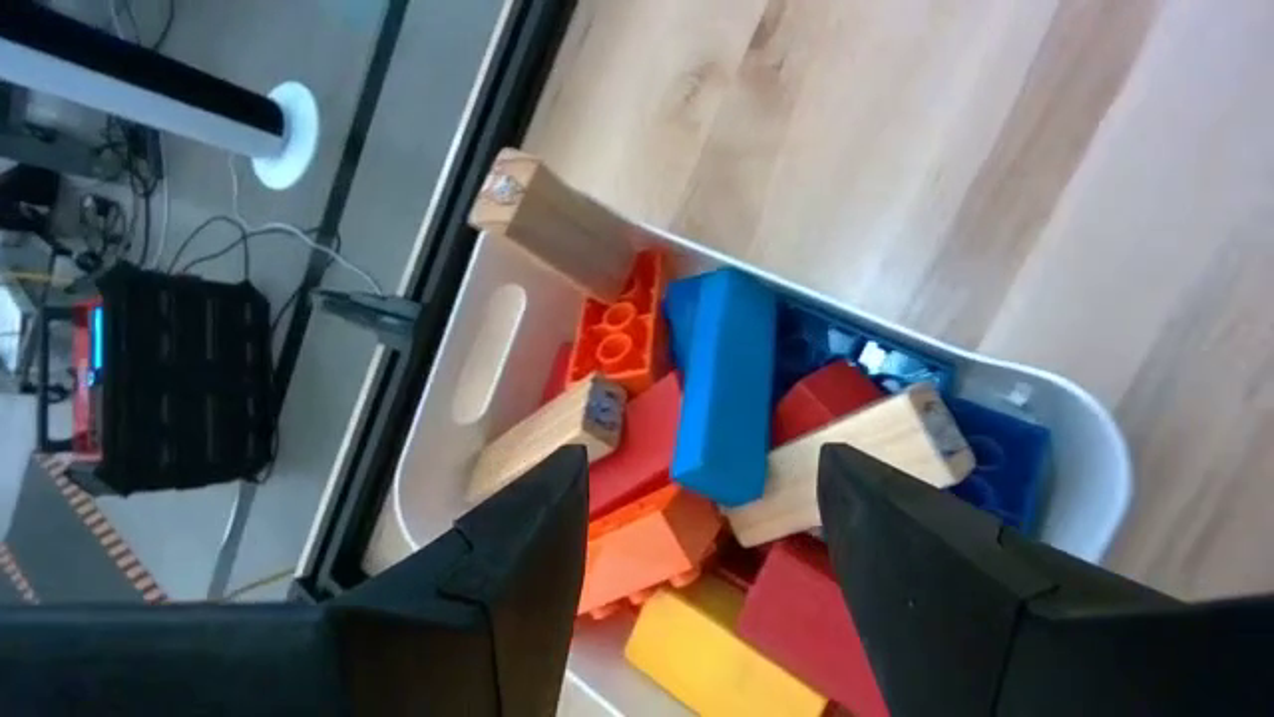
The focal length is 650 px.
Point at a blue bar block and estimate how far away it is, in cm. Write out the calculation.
Location: (723, 431)
Opposite edges: (683, 383), (770, 391)
Size in the image = √((770 − 683)² + (391 − 383)²) = 87 px
Real size ≈ 2.7 cm
Depth = focal length × real size / size in the image = 650 × 2.7 / 87 = 20.2 cm
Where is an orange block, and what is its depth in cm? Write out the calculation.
Location: (651, 540)
Opposite edges: (622, 509), (658, 585)
Size in the image = √((658 − 622)² + (585 − 509)²) = 84 px
Real size ≈ 2.4 cm
Depth = focal length × real size / size in the image = 650 × 2.4 / 84 = 18.6 cm
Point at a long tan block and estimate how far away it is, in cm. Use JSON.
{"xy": [904, 431], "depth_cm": 16.0}
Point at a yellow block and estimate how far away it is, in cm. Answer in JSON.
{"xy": [687, 650], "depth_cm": 19.5}
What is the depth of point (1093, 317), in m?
0.20
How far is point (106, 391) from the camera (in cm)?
151.8
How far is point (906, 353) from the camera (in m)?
0.20
